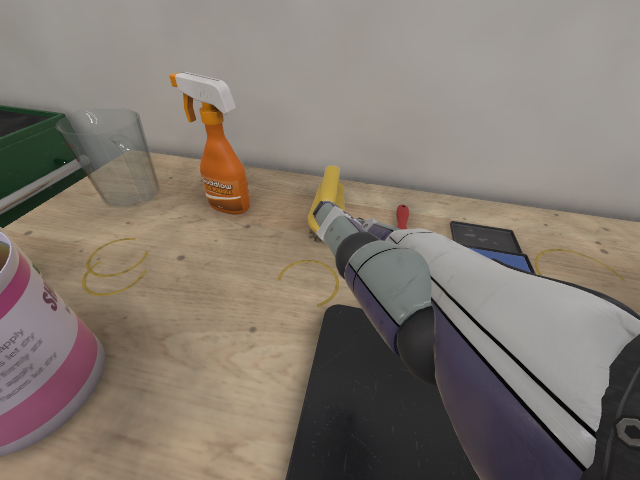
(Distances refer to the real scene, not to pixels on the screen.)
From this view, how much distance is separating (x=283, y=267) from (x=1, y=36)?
78.1 cm

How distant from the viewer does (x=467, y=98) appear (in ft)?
1.68

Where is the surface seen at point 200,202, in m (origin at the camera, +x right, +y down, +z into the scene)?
(-0.233, -0.073, 0.575)

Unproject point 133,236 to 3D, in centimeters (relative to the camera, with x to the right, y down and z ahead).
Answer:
(-31.3, -0.6, 49.5)

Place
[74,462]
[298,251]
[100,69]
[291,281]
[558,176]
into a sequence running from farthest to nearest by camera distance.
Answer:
[100,69]
[558,176]
[298,251]
[291,281]
[74,462]

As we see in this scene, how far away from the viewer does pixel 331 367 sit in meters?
0.33

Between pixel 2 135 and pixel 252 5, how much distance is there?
0.60 metres

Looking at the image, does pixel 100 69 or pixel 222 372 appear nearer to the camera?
pixel 222 372

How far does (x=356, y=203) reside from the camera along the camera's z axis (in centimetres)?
59.5

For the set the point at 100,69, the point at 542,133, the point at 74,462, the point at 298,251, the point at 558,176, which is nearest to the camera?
the point at 74,462

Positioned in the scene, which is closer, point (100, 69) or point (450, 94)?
point (450, 94)

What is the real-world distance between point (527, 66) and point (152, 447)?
70.4 centimetres

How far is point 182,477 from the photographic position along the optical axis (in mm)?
264

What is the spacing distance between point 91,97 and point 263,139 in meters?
0.40

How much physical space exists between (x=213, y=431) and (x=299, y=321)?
0.15 m

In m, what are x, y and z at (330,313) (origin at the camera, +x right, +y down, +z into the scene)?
(0.013, 0.094, 0.377)

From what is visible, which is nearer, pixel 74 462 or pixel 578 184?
pixel 74 462

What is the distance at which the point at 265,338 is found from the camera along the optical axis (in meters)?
0.37

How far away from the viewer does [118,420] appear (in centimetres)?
29.4

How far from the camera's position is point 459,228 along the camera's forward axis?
21.38 inches

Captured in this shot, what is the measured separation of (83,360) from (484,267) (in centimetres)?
37.5

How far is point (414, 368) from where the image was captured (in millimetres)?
77

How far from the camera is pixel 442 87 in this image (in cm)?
51.0
